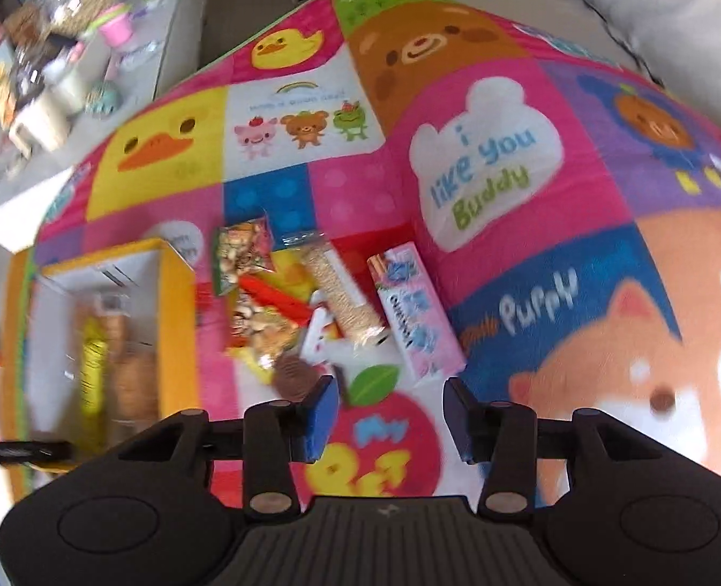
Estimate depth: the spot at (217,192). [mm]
408
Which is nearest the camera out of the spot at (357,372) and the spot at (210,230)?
spot at (357,372)
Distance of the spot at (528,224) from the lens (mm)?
251
